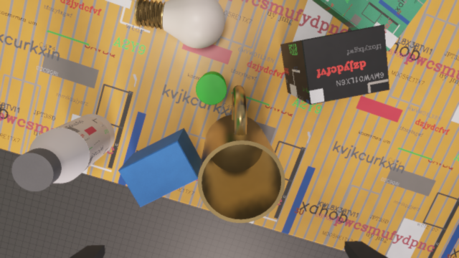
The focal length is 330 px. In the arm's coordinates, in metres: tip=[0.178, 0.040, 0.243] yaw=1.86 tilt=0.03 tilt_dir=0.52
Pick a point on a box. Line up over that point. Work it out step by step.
Box: pixel (337, 65)
Where the gripper would land: (222, 130)
Offset right in the image ≈ 0.089 m
Offset up in the image ≈ 0.072 m
Image right, in the arm's axes = (cos(yaw), sin(yaw)) = (cos(1.86), sin(1.86)) = (-0.285, 0.958)
Image up, in the arm's axes = (-sin(yaw), cos(yaw)) = (-0.958, -0.285)
Move = offset right × image right + offset up × image up = 0.089 × (-0.285, 0.958) + 0.072 × (-0.958, -0.285) = (-0.094, 0.065) m
Goal = tip + move = (0.178, 0.040) + (-0.094, 0.065) = (0.084, 0.105) m
Length of the move = √((-0.094)² + 0.065²) = 0.114 m
Lined up before moving (within 0.02 m)? 0.114 ≥ 0.02, so no
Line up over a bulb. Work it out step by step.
Bulb: pixel (183, 19)
Where the gripper would land: (222, 130)
Offset right in the image ≈ -0.034 m
Offset up in the image ≈ 0.110 m
Image right, in the arm's axes = (cos(yaw), sin(yaw)) = (cos(1.86), sin(1.86)) = (-0.285, 0.958)
Image up, in the arm's axes = (-sin(yaw), cos(yaw)) = (-0.958, -0.285)
Move = offset right × image right + offset up × image up = -0.034 × (-0.285, 0.958) + 0.110 × (-0.958, -0.285) = (-0.096, -0.064) m
Goal = tip + move = (0.178, 0.040) + (-0.096, -0.064) = (0.082, -0.024) m
Length of the move = √((-0.096)² + (-0.064)²) = 0.115 m
Lined up before moving (within 0.02 m)? 0.115 ≥ 0.02, so no
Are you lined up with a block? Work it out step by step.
Block: pixel (161, 168)
Where the gripper would land: (222, 130)
Offset right in the image ≈ -0.058 m
Offset up in the image ≈ -0.023 m
Image right, in the arm's axes = (cos(yaw), sin(yaw)) = (cos(1.86), sin(1.86)) = (-0.285, 0.958)
Image up, in the arm's axes = (-sin(yaw), cos(yaw)) = (-0.958, -0.285)
Move = offset right × image right + offset up × image up = -0.058 × (-0.285, 0.958) + (-0.023) × (-0.958, -0.285) = (0.039, -0.049) m
Goal = tip + move = (0.178, 0.040) + (0.039, -0.049) = (0.217, -0.009) m
Length of the move = √(0.039² + (-0.049)²) = 0.063 m
Lined up (within 0.02 m)? 0.063 ≥ 0.02, so no
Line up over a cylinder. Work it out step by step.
Cylinder: pixel (211, 88)
Where the gripper would land: (222, 130)
Offset right in the image ≈ -0.010 m
Offset up in the image ≈ 0.050 m
Image right, in the arm's axes = (cos(yaw), sin(yaw)) = (cos(1.86), sin(1.86)) = (-0.285, 0.958)
Image up, in the arm's axes = (-sin(yaw), cos(yaw)) = (-0.958, -0.285)
Move = offset right × image right + offset up × image up = -0.010 × (-0.285, 0.958) + 0.050 × (-0.958, -0.285) = (-0.045, -0.024) m
Goal = tip + move = (0.178, 0.040) + (-0.045, -0.024) = (0.133, 0.016) m
Length of the move = √((-0.045)² + (-0.024)²) = 0.051 m
Lined up before moving (within 0.02 m)? 0.051 ≥ 0.02, so no
